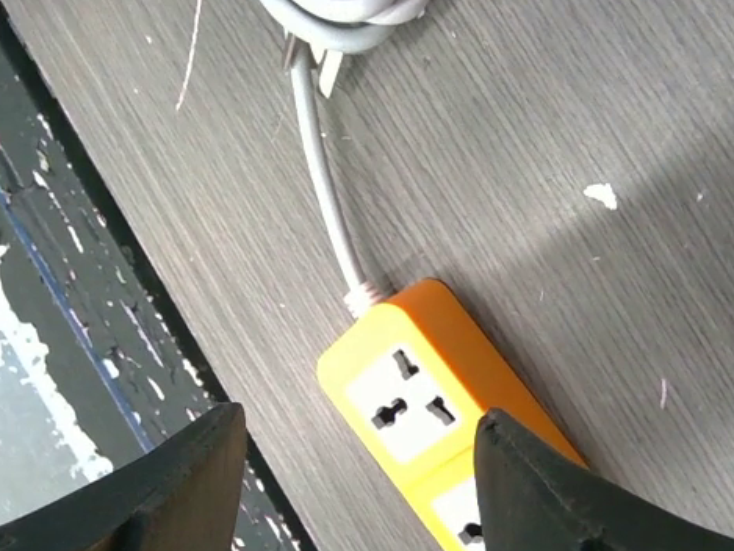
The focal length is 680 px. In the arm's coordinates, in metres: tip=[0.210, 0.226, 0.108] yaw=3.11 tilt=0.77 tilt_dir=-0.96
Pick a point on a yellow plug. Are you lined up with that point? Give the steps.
Yellow plug: pixel (417, 376)
Going straight down, the gripper lands at: (506, 321)
Gap right in the picture ~ -0.020 m
Gap up in the picture ~ -0.015 m
Picture right, in the arm's axes = (cos(yaw), sin(yaw)) = (cos(3.11), sin(3.11)) = (-1.000, 0.032)
Picture up, in the arm's axes = (-sin(yaw), cos(yaw)) = (-0.032, -1.000)
Move = gap right * picture right + gap up * picture up = -0.020 * (-1.000, 0.032) + (-0.015) * (-0.032, -1.000) = (0.020, 0.014) m
Goal = tip + move = (0.210, 0.226) + (0.020, 0.014) = (0.230, 0.240) m
Distance to move = sqrt(0.020**2 + 0.014**2) = 0.024 m
Lined up (within 0.02 m)? 0.024 >= 0.02, so no
